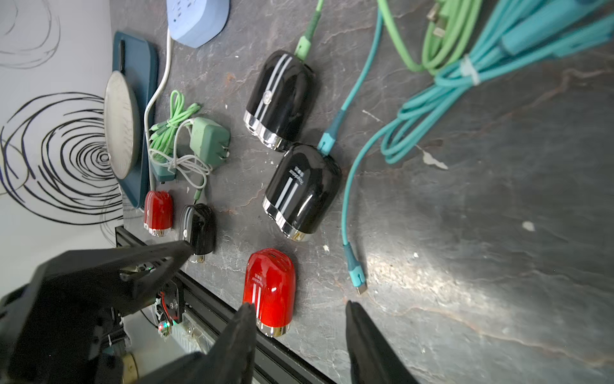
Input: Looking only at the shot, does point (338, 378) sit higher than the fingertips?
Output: no
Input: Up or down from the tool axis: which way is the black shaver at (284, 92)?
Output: up
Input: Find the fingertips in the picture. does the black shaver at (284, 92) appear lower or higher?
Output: higher
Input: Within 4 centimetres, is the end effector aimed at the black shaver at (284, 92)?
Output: no
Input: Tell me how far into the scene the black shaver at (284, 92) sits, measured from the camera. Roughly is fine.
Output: approx. 17 centimetres
